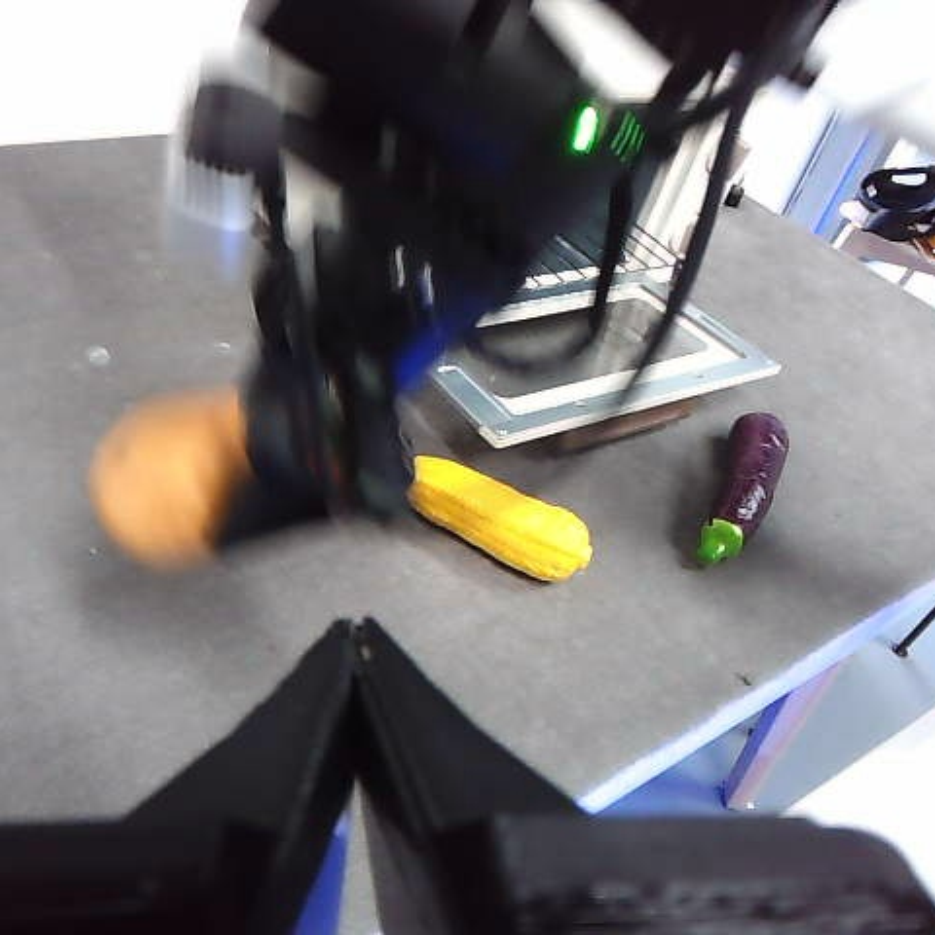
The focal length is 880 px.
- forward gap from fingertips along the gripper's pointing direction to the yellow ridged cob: 37.5 centimetres
